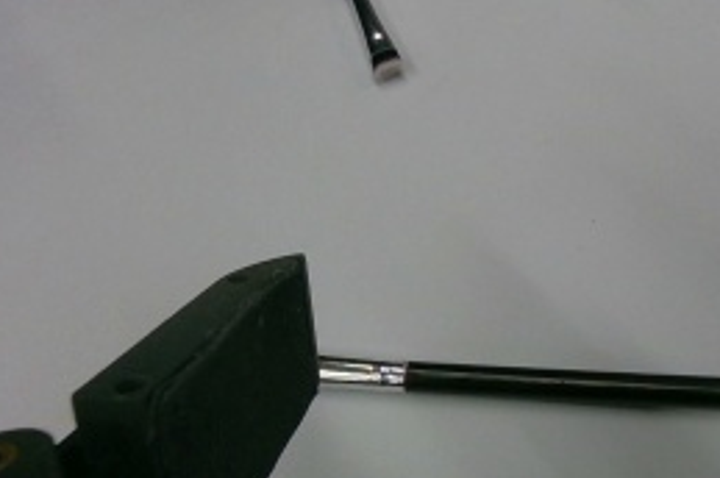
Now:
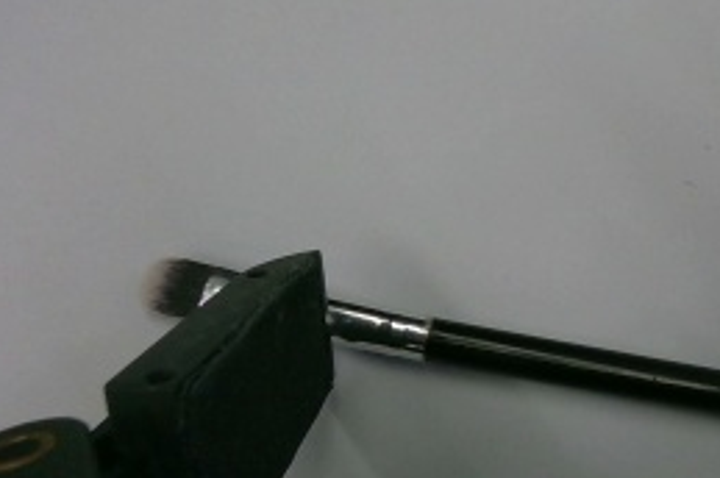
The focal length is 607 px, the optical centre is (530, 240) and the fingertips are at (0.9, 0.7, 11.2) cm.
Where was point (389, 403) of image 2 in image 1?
[370, 430]
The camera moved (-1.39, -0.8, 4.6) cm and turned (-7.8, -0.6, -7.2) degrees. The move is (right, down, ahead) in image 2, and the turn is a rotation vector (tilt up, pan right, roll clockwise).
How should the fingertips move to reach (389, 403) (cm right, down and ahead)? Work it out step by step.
Match in image 1: (370, 430)
Lens distortion: small
Without the rotation = (370, 430) rotated by (7.8, 0.6, 7.2) degrees = (365, 322)
Disparity in y = 322 − 403 = -81 px
Pixels from centre = 322 − 240 = 82 px
Depth = (focal length × move down − pixels from centre × move ahead) ÷ disparity = (607 × (-0.8) − 82 × 4.6) ÷ (-81) = (-485.6 − 377.2) ÷ (-81) = -862.8 ÷ (-81) = 10.7 cm
Right of the camera = (x − centre x) × depth ÷ focal length = (389 − 530) × 10.7 ÷ 607 = -2.5 cm
Down from the camera = (y − centre y) × depth ÷ focal length = (403 − 240) × 10.7 ÷ 607 = 2.9 cm
From the fingertips = (right, down, depth) − fingertips = (-2.5, 2.9, 10.7) − (0.9, 0.7, 11.2) = (-3.4, 2.2, -0.5) cm
Between the fingers? no
